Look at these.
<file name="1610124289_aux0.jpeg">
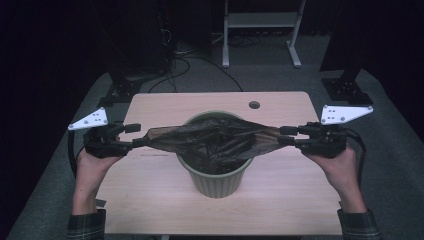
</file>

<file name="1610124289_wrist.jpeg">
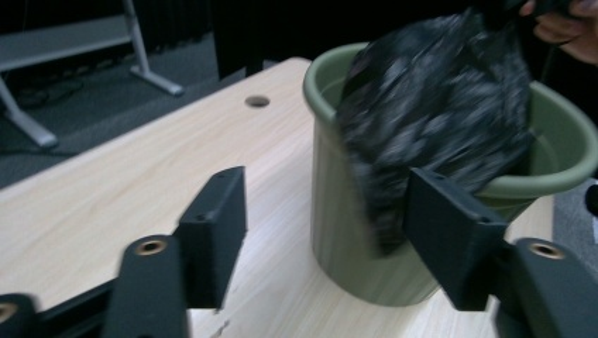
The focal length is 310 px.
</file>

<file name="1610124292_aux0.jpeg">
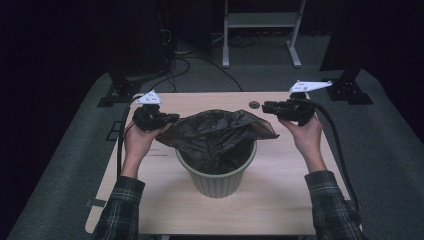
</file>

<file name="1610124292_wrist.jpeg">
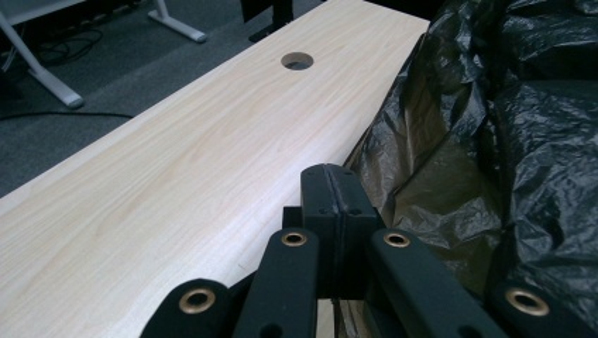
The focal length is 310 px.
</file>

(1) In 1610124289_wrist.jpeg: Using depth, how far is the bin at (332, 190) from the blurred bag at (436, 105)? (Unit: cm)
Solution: 10.2 centimetres
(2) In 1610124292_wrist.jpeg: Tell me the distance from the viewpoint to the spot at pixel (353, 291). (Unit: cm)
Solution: 8.4 centimetres
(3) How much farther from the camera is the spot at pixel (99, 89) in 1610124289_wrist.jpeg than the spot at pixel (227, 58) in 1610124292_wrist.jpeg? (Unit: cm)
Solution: 25.5 centimetres
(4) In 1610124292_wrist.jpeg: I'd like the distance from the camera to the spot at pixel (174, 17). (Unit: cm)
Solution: 194.7 centimetres
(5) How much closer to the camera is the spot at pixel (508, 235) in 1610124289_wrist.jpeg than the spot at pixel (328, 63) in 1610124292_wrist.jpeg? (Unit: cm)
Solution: 6.9 centimetres
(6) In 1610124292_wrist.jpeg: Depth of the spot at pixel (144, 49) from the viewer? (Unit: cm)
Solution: 171.6 centimetres
